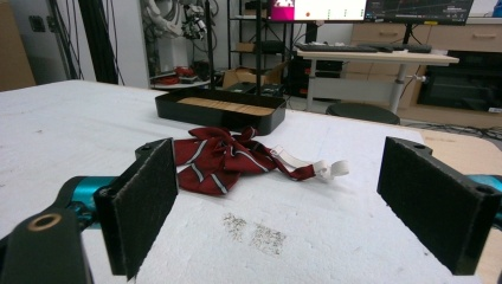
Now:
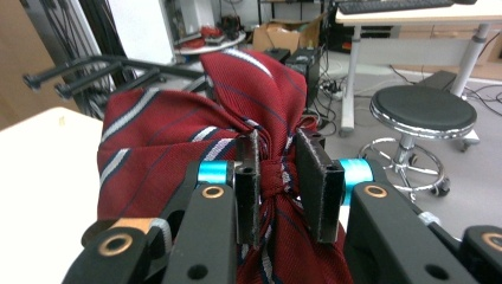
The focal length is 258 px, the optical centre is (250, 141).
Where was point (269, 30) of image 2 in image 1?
[238, 73]
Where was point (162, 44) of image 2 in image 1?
[140, 76]
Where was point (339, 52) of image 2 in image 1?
[297, 97]
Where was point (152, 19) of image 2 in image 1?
[133, 53]
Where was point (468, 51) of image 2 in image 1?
[393, 90]
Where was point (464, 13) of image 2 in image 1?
[389, 55]
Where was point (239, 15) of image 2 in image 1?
[211, 61]
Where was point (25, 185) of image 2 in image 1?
[82, 99]
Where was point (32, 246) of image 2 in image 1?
[108, 116]
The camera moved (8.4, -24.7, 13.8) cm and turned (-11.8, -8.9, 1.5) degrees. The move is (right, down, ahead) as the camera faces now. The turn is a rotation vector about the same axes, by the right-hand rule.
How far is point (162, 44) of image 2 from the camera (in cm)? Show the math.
In image 1: (140, 76)
Lens distortion: small
With the camera's turn undone = (140, 76) rotated by (11.8, 8.9, -1.5) degrees = (176, 23)
Parallax in y = 23 - 44 = -21 px
Pixels from centre = 23 - 141 = -118 px
Depth = (focal length × move down - pixels from centre × move ahead) / parallax = (258 × (-24.7) - (-118) × 13.8) / (-21) = (-6372.6 - (-1628.4)) / (-21) = -4744.2 / (-21) = 225.9 cm
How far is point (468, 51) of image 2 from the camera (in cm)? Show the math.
In image 1: (393, 90)
Lens distortion: small
With the camera's turn undone = (393, 90) rotated by (11.8, 8.9, -1.5) degrees = (462, 17)
Parallax in y = 17 - 51 = -34 px
Pixels from centre = 17 - 141 = -124 px
Depth = (focal length × move down - pixels from centre × move ahead) / parallax = (258 × (-24.7) - (-124) × 13.8) / (-34) = (-6372.6 - (-1711.2)) / (-34) = -4661.4 / (-34) = 137.1 cm
